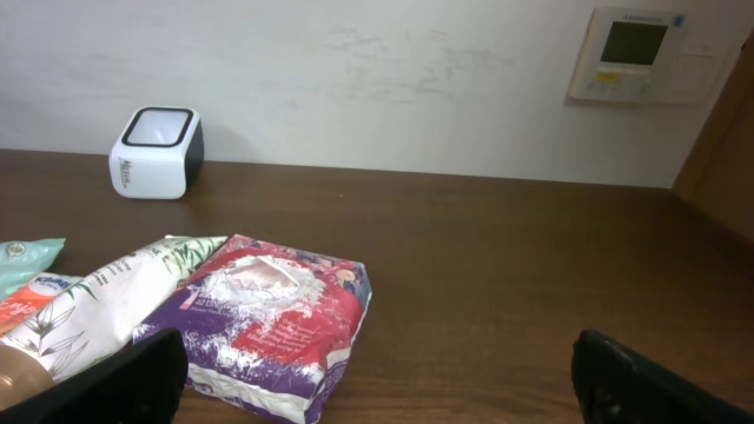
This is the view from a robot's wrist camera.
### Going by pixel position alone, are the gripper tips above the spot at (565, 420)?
yes

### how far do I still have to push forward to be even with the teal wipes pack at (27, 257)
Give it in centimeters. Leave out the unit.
20.7

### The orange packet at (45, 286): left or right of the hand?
left

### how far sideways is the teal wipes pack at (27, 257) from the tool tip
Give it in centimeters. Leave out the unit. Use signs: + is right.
-30.1

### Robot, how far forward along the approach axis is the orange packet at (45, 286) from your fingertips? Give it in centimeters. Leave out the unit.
17.9

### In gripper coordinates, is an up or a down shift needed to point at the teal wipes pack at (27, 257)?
down

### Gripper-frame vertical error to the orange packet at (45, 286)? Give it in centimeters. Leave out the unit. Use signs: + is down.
11.2

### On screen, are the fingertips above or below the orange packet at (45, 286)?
below

